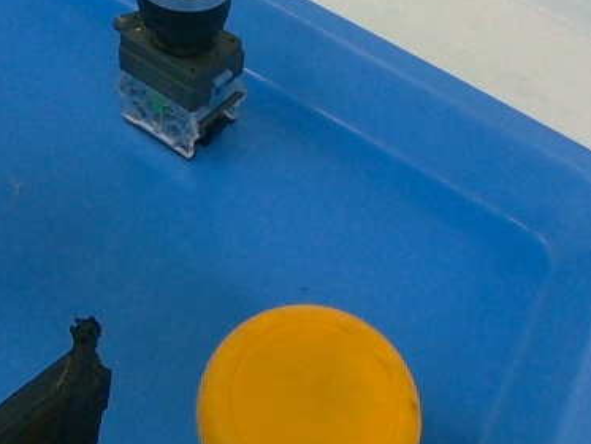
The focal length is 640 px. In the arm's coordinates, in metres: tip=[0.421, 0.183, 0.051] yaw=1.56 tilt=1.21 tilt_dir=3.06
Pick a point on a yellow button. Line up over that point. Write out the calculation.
Yellow button: at (309, 417)
Going straight down, the gripper lands at: (355, 383)
Gap right in the image ≈ -0.007 m
Gap up in the image ≈ -0.006 m
Image right, in the arm's axes = (cos(yaw), sin(yaw)) = (cos(1.56), sin(1.56)) = (0.011, 1.000)
Image up, in the arm's axes = (-sin(yaw), cos(yaw)) = (-1.000, 0.011)
Move = gap right × image right + gap up × image up = -0.007 × (0.011, 1.000) + (-0.006) × (-1.000, 0.011) = (0.006, -0.007) m
Target = tip + move = (0.421, 0.183) + (0.006, -0.007) = (0.427, 0.176) m
Distance to move = √(0.006² + (-0.007)²) = 0.009 m
Already lined up (within 0.02 m)? 0.009 < 0.02, so yes
